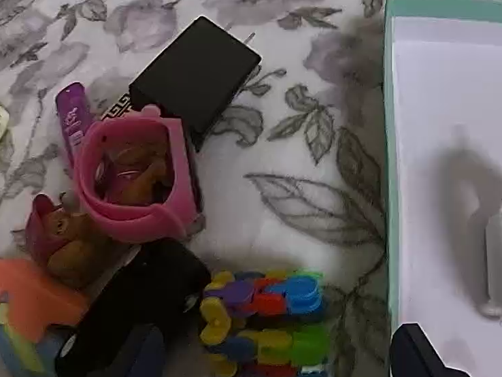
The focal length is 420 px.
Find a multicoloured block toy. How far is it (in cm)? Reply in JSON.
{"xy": [288, 349], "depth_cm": 12.9}
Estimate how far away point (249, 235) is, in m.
0.179
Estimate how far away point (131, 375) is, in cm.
8.8
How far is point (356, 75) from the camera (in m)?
0.199
